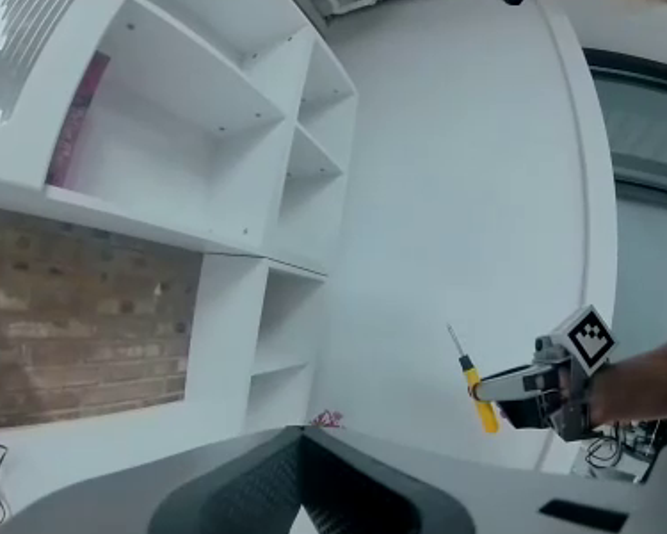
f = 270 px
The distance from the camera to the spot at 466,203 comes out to 85.2 cm.
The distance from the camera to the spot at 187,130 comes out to 59.8 cm.
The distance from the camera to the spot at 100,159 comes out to 42.1 cm.
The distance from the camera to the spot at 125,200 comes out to 48.0 cm.
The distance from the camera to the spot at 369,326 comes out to 91.9 cm.
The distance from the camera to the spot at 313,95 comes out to 89.3 cm.
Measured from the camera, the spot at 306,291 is 82.9 cm away.
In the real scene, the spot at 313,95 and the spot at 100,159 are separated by 73.7 cm, point to point.
